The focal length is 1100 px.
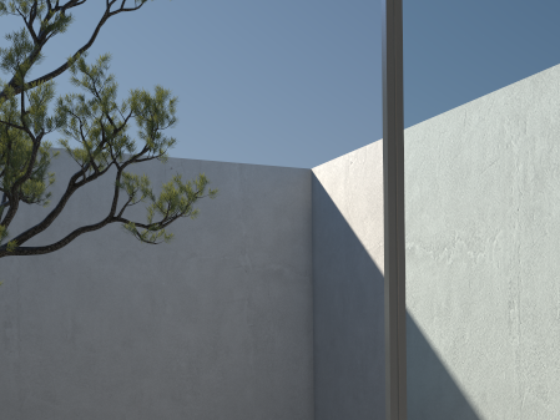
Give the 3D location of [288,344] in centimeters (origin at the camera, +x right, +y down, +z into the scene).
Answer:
(7, 106, 869)

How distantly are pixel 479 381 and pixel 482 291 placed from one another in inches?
8.3

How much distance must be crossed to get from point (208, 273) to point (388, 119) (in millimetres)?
6118

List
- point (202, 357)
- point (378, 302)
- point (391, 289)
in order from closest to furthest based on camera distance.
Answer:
point (391, 289) → point (378, 302) → point (202, 357)

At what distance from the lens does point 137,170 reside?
332 inches

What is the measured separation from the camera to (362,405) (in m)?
7.95

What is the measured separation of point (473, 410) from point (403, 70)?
78 centimetres

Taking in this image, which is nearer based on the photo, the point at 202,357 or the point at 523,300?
the point at 523,300

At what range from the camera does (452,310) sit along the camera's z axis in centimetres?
250

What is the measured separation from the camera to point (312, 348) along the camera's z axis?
345 inches

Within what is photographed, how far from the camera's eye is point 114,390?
26.5 feet

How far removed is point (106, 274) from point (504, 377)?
595cm

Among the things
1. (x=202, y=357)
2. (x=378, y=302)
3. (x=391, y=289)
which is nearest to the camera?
(x=391, y=289)

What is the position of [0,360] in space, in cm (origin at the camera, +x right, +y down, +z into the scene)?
(-197, 106, 780)

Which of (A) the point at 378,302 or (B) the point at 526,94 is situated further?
(A) the point at 378,302

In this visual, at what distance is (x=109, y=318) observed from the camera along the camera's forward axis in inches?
321

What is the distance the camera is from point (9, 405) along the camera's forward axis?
7775 mm

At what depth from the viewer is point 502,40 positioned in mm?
2654

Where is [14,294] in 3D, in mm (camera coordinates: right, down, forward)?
(-1879, 605, 7913)

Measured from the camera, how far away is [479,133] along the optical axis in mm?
2595

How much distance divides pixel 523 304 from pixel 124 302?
592cm

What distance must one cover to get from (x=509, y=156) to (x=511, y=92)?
0.49 ft

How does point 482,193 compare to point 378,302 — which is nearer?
point 482,193
